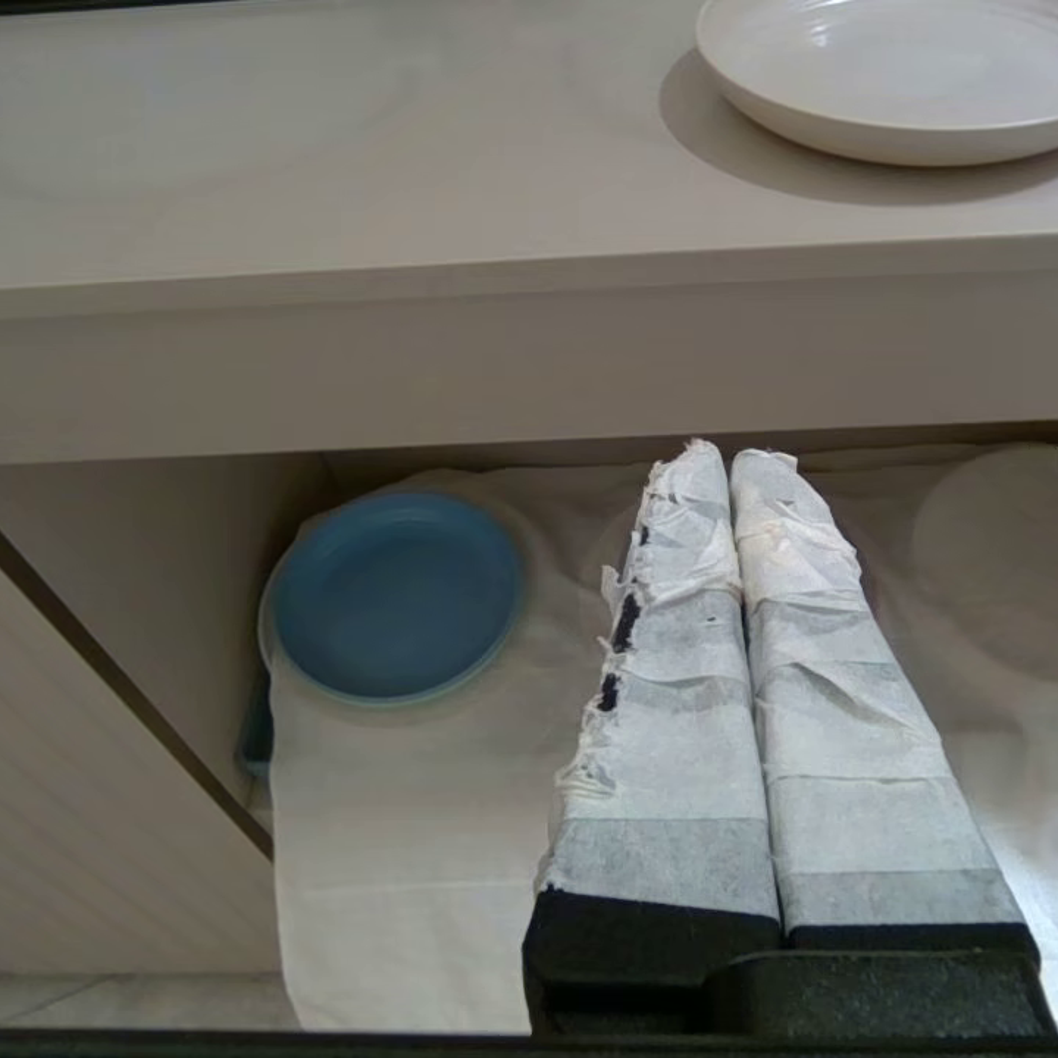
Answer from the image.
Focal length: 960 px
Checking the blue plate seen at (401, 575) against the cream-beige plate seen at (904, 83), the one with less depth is the cream-beige plate.
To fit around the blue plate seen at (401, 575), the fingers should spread 0.194 m.
